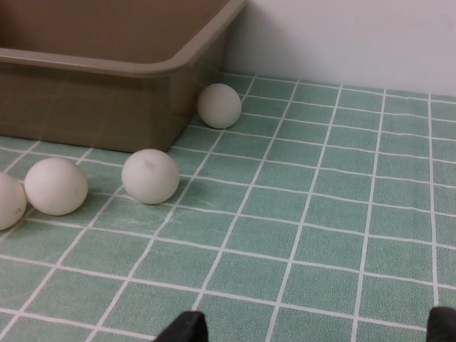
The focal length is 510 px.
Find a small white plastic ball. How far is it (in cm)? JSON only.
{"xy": [150, 171], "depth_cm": 35.4}
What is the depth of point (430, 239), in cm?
35.7
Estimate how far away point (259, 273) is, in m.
0.323
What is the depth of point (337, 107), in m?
0.514
